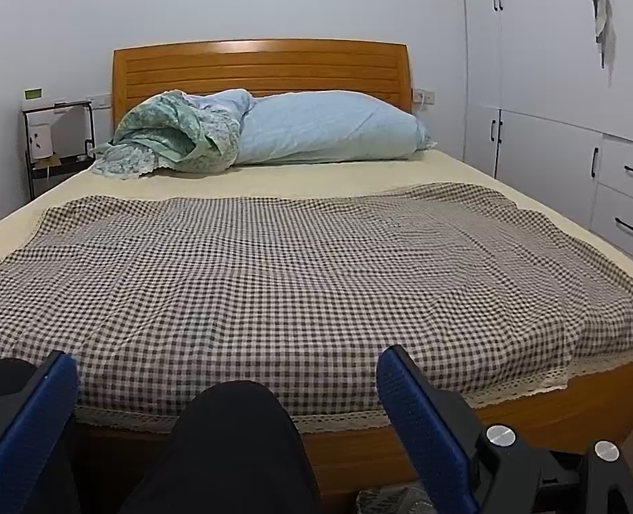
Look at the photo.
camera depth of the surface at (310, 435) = 54.4 cm
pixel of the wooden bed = (368, 440)
